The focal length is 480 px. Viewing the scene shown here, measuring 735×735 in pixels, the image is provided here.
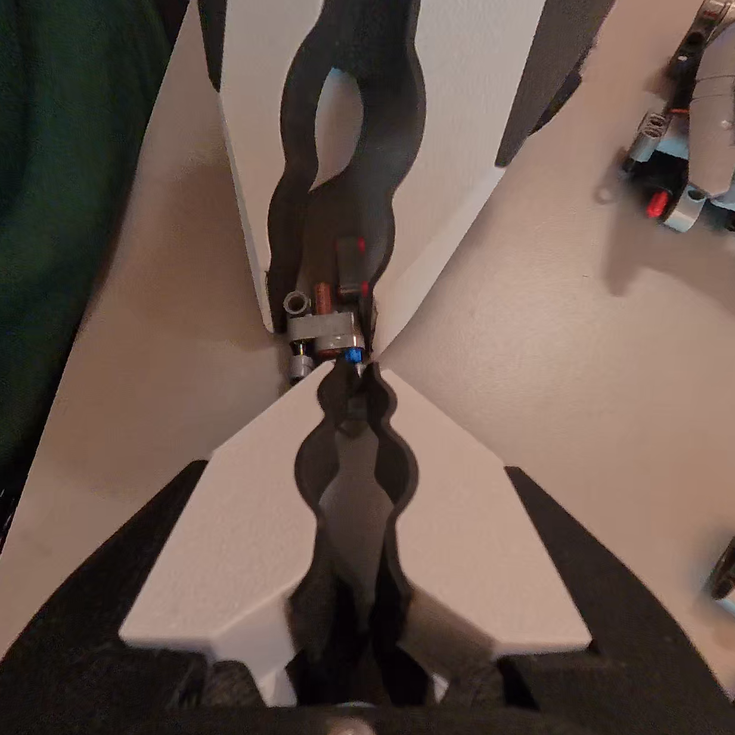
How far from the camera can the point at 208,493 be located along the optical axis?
83 millimetres

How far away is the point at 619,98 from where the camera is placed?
0.648ft

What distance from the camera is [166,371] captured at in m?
0.155

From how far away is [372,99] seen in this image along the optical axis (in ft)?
0.635

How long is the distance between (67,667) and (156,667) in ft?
0.036

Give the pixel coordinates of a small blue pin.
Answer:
(352, 354)

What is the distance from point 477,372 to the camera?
15.9cm

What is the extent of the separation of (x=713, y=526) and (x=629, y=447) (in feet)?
0.108

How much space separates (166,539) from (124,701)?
0.083 feet

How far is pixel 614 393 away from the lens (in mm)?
157

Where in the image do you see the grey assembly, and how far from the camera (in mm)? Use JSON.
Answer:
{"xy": [326, 329], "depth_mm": 146}

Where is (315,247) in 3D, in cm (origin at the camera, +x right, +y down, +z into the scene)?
(-1.9, -4.0, 17.2)

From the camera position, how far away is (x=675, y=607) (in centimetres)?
13.5

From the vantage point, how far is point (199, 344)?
159mm

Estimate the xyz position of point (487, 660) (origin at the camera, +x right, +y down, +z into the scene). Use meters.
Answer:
(0.016, 0.039, 0.060)

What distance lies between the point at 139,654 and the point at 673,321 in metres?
0.179
